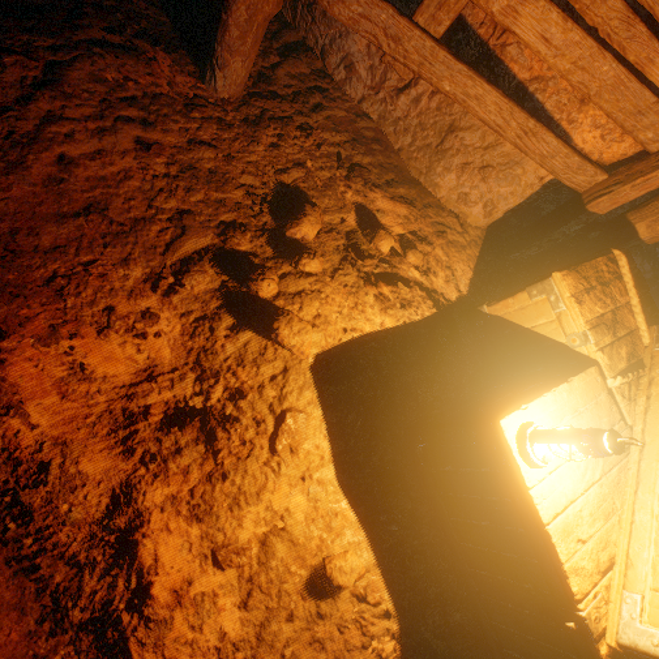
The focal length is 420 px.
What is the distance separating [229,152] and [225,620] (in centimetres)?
301

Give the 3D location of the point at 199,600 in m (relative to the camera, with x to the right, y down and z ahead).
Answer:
(-0.69, 1.42, 2.19)

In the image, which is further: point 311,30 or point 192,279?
point 311,30

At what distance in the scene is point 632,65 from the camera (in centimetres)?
280

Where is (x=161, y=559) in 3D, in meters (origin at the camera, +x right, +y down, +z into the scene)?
(-0.87, 1.18, 2.15)

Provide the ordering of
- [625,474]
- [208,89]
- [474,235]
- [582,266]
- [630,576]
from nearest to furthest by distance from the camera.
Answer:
[630,576]
[625,474]
[582,266]
[208,89]
[474,235]

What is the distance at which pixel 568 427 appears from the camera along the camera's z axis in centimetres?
209

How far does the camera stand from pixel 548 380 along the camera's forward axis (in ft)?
9.01

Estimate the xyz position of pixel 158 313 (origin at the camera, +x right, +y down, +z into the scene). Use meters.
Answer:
(-1.06, -0.10, 2.54)

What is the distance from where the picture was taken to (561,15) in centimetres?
244

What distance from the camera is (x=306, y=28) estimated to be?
354 cm

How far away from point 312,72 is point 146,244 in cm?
221

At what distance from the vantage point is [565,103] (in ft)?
10.2

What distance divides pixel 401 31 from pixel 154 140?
1.80 metres

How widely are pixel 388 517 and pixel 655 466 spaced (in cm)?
152

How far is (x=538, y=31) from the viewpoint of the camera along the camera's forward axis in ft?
8.34

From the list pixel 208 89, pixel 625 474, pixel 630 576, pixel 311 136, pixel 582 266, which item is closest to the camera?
pixel 630 576

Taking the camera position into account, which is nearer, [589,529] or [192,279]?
[589,529]

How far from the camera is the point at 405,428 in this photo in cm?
288

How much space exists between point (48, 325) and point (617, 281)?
370 centimetres

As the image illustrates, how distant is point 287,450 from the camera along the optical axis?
2.50m

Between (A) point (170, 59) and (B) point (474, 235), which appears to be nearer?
(A) point (170, 59)

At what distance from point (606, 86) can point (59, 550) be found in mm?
4120
